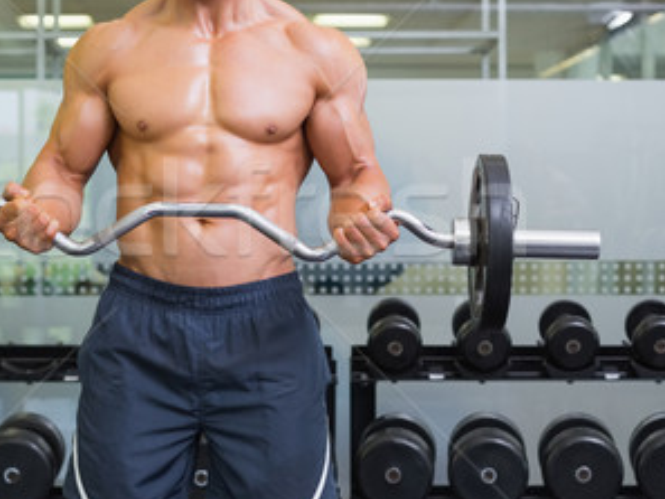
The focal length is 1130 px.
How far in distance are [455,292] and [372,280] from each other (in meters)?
0.27

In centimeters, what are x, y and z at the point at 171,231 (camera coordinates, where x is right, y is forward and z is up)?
(-24, 168, 3)

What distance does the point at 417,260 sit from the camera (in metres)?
3.62

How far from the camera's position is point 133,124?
1691 millimetres

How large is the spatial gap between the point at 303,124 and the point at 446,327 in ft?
6.45

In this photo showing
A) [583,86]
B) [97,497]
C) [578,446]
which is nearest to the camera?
[97,497]

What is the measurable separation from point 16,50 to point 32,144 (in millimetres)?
305

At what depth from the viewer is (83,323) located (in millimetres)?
3532

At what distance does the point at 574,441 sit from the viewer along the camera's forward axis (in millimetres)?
2616

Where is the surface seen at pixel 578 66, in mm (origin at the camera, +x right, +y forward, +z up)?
(776, 3665, 584)

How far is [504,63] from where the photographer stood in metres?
3.64

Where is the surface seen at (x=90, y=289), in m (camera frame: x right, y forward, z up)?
(-0.77, 3.54, -0.13)

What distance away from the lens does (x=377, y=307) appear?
3.31 meters

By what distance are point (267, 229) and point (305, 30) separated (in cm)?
38

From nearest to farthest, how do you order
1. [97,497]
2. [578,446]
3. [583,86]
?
[97,497] < [578,446] < [583,86]

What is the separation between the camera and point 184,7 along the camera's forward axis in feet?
5.70

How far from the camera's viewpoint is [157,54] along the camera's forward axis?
171 cm

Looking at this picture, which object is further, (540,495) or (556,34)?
(556,34)

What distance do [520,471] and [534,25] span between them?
1613 millimetres

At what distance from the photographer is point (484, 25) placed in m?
3.66

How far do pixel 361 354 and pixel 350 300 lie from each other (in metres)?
0.73

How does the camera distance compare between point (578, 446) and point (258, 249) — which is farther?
point (578, 446)
